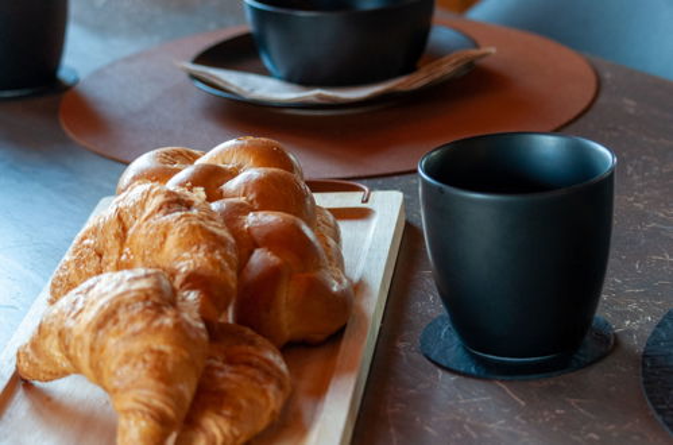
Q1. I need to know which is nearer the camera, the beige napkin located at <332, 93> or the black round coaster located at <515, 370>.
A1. The black round coaster is closer to the camera.

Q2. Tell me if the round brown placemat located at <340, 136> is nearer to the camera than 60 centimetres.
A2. No

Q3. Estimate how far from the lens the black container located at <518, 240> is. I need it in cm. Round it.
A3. It's about 69 centimetres away.

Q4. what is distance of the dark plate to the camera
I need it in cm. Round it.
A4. That's 115 centimetres.

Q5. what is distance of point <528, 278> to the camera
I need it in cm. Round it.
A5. 69 centimetres.

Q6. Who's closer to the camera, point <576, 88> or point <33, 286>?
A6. point <33, 286>

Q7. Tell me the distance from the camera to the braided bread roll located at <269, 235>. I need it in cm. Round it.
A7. Roughly 74 centimetres.

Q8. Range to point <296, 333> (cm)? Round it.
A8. Approximately 74 centimetres.

